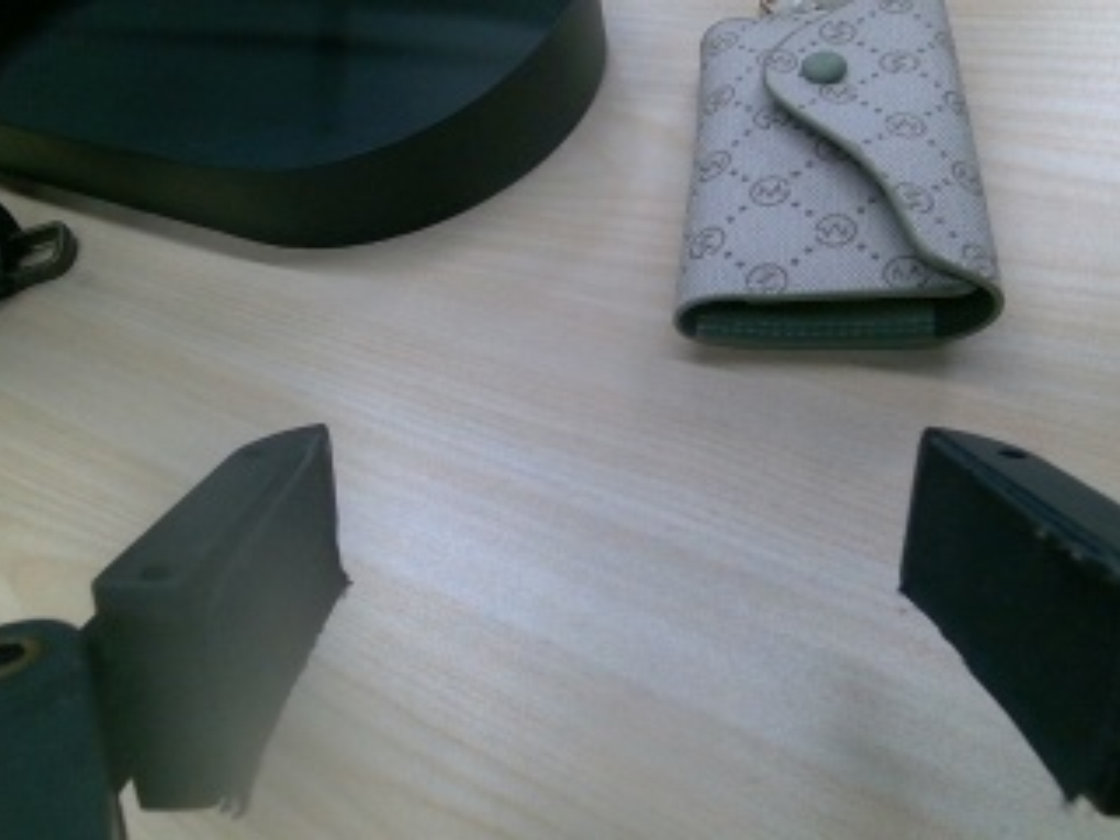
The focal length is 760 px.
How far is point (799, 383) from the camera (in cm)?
16.6
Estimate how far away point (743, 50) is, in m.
0.198
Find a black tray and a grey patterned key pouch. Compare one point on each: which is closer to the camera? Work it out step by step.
Black tray: pixel (281, 120), depth ≈ 26.1 cm
Grey patterned key pouch: pixel (838, 257), depth ≈ 15.7 cm
Comparison: 15.7 < 26.1
Answer: grey patterned key pouch
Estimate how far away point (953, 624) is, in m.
0.090
